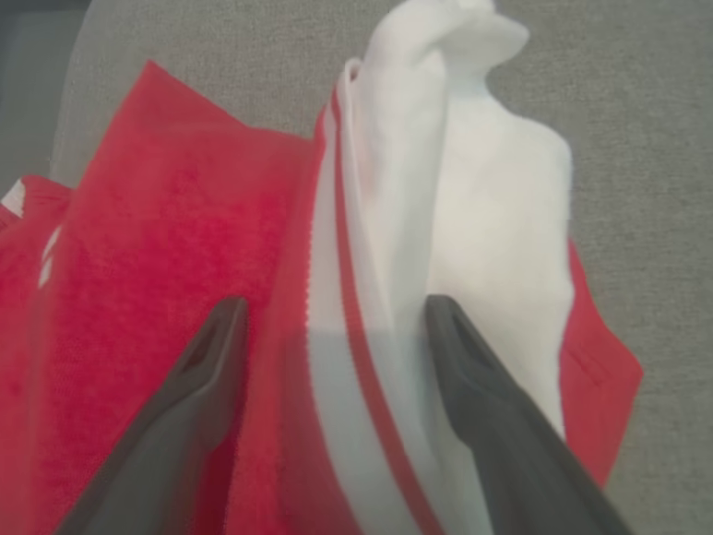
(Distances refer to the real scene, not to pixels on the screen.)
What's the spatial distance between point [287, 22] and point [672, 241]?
0.180 metres.
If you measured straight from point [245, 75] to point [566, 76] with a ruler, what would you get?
0.135 metres.
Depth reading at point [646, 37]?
0.191 metres.
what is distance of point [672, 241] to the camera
0.163 metres.
